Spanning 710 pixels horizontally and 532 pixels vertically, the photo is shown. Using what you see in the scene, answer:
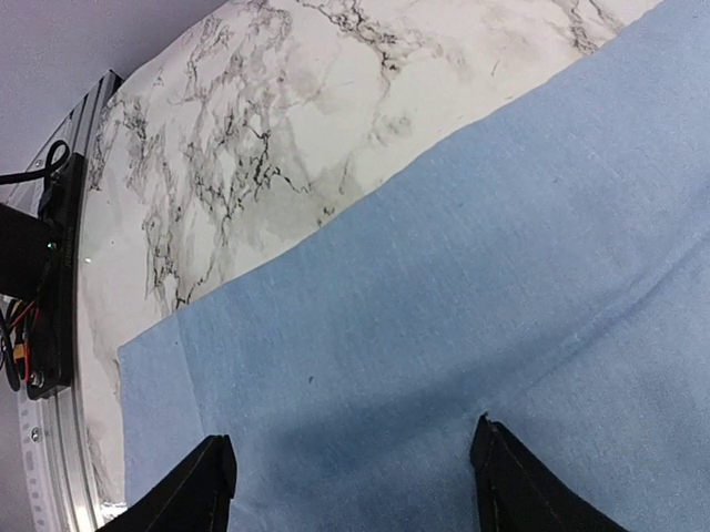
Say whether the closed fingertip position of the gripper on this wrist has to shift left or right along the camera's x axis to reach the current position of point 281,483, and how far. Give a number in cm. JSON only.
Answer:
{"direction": "left", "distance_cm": 2.4}

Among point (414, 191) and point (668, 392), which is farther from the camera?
point (414, 191)

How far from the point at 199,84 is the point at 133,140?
0.063 metres

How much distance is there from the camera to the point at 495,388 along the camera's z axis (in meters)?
0.100

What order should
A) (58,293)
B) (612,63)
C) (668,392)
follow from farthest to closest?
(58,293)
(612,63)
(668,392)

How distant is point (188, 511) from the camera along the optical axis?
0.064 meters

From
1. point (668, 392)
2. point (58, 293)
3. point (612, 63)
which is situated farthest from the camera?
point (58, 293)

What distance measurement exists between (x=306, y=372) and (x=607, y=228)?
10.8cm

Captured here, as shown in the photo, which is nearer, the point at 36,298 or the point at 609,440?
the point at 609,440

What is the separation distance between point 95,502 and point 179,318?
129mm

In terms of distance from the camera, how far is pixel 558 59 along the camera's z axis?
0.119 metres

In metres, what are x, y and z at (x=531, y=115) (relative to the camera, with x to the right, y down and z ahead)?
(0.066, -0.052, 0.118)

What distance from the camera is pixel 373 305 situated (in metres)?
0.123

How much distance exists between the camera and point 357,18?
0.173 meters

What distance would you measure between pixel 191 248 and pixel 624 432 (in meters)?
0.182

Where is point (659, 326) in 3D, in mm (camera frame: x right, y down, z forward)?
(90, 18, 83)

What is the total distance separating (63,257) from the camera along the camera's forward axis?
8.49 inches

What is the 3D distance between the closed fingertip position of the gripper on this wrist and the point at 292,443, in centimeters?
3.4

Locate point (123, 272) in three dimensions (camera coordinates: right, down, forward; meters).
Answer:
(-0.124, 0.005, 0.188)

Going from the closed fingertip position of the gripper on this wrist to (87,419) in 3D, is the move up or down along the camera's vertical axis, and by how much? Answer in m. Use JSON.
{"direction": "down", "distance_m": 0.038}

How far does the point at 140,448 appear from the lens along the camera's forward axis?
14.7 centimetres

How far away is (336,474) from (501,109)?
0.454ft

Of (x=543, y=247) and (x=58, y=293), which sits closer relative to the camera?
(x=543, y=247)

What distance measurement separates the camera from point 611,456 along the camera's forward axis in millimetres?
79

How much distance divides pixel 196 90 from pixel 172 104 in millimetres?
23

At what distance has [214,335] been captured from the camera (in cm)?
14.6

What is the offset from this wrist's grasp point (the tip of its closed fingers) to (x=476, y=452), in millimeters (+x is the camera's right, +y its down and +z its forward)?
(36, 2, 1)
